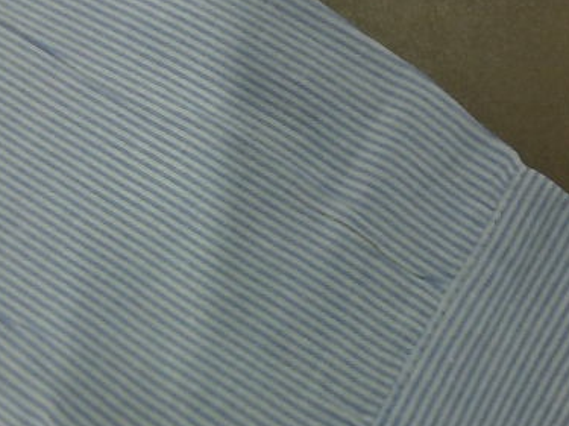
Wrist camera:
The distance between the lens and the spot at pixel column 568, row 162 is 0.176 meters.
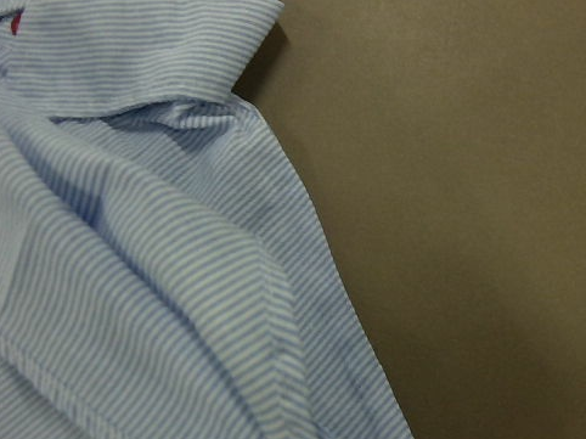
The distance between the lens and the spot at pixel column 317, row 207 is 0.209 meters.
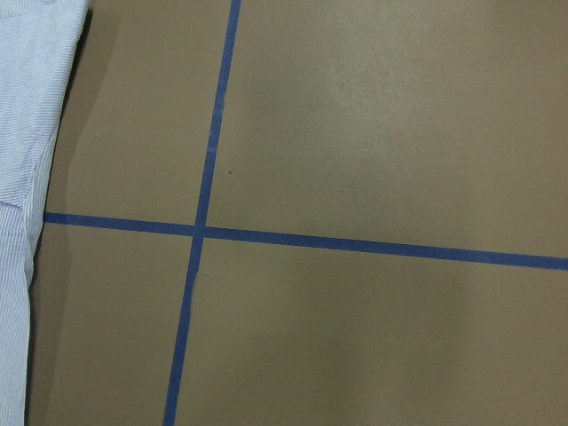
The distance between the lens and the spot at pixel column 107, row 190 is 0.387 meters.
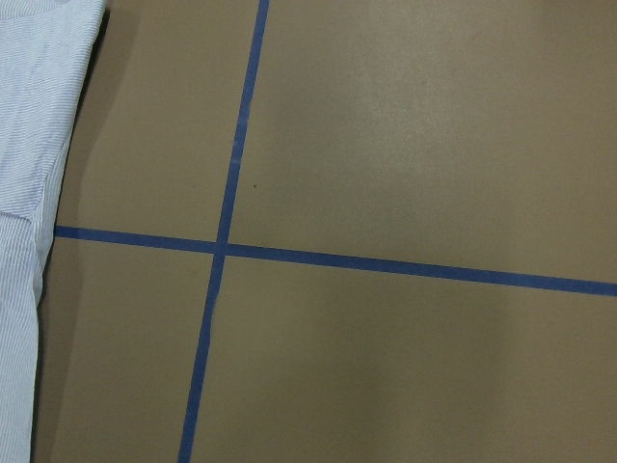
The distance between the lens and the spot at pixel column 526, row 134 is 0.375 meters.
